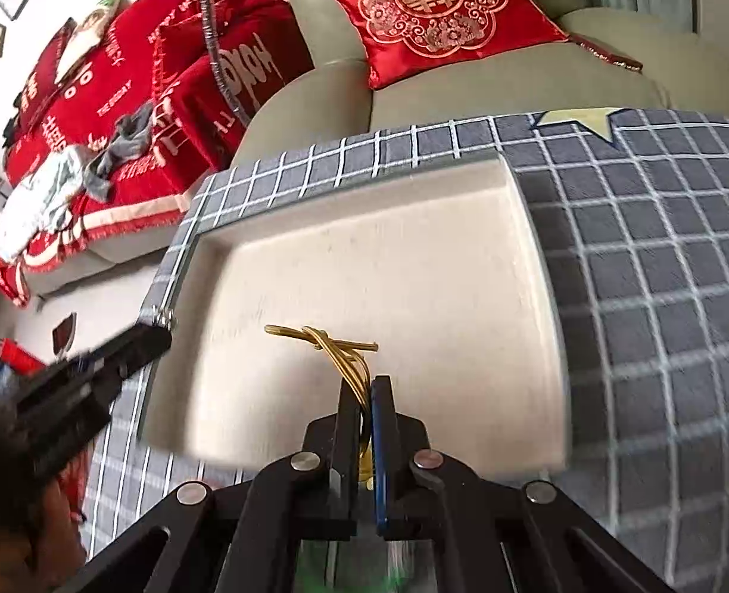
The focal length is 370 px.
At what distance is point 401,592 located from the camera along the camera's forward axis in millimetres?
152

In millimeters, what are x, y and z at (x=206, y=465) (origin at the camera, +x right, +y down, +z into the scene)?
(-120, 128, 239)

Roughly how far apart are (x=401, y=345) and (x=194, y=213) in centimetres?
33.7

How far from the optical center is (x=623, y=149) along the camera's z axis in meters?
0.240

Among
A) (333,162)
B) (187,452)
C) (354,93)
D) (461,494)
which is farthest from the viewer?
(354,93)

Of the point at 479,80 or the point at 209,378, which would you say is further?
the point at 479,80

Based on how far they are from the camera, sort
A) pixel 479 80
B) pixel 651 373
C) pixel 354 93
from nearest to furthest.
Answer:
pixel 651 373
pixel 479 80
pixel 354 93

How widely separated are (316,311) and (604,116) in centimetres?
32.2

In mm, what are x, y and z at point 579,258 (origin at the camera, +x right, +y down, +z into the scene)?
(143, -25, 214)

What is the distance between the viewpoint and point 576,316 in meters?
0.197

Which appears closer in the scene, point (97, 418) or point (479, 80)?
point (97, 418)

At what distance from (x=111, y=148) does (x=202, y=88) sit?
53.7cm

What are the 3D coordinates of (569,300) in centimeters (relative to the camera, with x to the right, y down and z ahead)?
(12.8, 0.2, 20.4)

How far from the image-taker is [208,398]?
0.872ft

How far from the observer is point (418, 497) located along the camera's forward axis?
0.071m

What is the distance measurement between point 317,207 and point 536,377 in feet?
0.702

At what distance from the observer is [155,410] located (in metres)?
0.253

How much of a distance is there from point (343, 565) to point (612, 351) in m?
0.201

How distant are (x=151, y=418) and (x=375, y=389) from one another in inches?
9.07

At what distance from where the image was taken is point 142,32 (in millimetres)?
993

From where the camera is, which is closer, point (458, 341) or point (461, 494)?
point (461, 494)

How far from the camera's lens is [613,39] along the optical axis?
437 mm

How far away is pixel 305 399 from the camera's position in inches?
9.23
